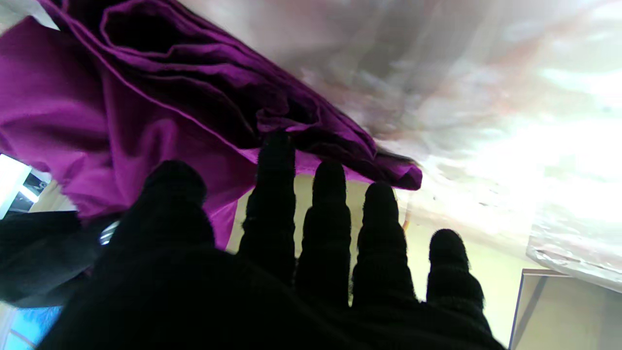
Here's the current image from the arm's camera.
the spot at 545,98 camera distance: 8 cm
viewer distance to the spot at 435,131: 13 cm
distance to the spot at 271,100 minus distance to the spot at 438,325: 6 cm
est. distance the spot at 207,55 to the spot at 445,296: 15 cm
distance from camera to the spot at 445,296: 11 cm
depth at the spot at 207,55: 12 cm
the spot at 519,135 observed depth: 11 cm
